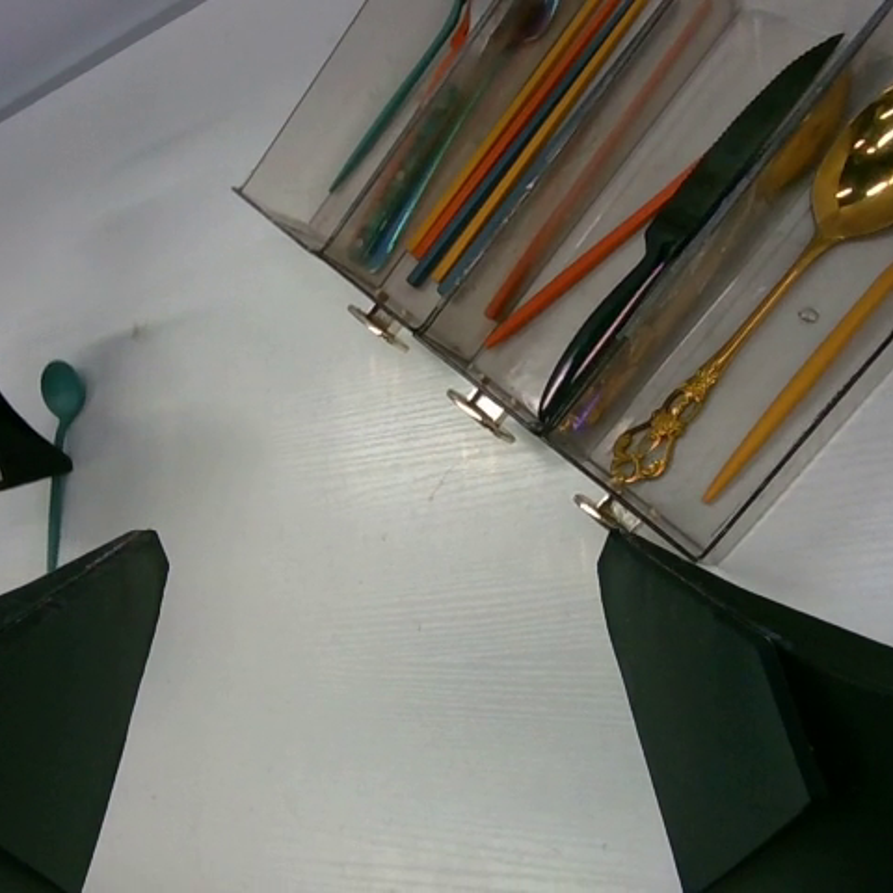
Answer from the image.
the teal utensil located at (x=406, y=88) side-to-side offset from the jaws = 0.6 inches to the right.
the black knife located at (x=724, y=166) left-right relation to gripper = Right.
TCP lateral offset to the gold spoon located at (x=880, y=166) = 7.8 inches to the right.
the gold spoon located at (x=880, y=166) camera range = 11.3 inches.
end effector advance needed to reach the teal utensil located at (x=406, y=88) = 14.4 inches.
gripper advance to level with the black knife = 9.3 inches.
